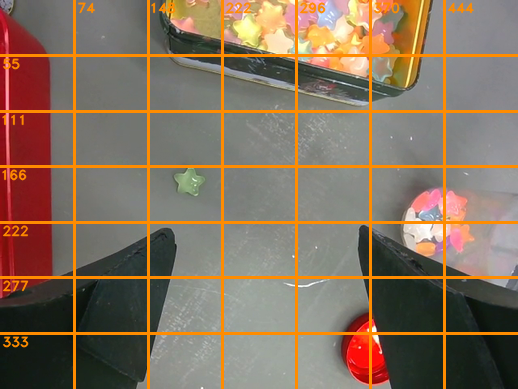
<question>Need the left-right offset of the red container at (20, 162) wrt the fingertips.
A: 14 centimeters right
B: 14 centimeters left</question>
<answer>B</answer>
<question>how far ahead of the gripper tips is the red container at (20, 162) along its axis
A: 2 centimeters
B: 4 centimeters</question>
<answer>B</answer>
